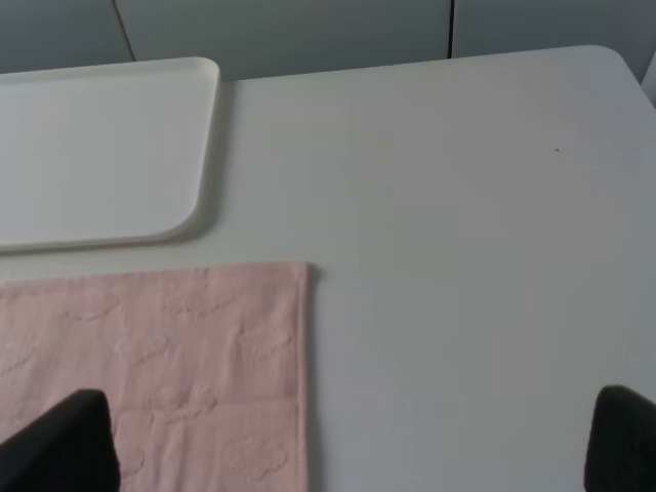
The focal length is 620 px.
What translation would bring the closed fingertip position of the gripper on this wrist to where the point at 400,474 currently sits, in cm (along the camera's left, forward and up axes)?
(-3.8, 24.5, -10.1)

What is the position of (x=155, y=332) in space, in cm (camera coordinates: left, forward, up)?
(12.3, 44.0, -5.9)

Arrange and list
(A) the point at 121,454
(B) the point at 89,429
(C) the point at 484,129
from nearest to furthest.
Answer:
(B) the point at 89,429, (A) the point at 121,454, (C) the point at 484,129

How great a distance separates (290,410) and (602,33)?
0.533 meters

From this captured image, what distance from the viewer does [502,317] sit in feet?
1.409

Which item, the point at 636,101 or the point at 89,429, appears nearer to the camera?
the point at 89,429

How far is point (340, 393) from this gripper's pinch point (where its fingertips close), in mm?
288

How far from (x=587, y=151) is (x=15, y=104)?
0.540 metres

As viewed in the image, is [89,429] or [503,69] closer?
[89,429]

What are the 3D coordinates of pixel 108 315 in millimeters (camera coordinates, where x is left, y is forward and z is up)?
(161, 456, -49)

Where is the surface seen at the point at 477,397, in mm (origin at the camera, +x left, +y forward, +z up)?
(-92, 393, -93)

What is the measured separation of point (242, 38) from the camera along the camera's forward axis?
2.227 ft

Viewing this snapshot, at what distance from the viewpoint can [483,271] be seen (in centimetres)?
45.5

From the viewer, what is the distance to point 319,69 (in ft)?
2.314

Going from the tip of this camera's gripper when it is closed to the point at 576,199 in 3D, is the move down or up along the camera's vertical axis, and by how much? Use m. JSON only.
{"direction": "up", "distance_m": 0.068}

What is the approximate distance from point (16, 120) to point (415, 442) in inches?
19.15

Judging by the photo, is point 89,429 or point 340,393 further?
point 340,393

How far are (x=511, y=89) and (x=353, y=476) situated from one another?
0.388 metres

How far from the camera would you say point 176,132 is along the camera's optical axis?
1.912 feet

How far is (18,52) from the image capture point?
708mm

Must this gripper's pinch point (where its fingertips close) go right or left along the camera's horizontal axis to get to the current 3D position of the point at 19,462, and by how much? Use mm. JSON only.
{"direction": "left", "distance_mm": 47}

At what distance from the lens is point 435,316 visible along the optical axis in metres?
0.433

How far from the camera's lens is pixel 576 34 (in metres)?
0.671

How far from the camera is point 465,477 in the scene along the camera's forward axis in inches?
14.29

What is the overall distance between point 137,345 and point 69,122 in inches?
10.96

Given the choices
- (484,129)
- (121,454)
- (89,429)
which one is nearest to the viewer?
(89,429)

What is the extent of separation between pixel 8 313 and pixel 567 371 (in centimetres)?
39.4
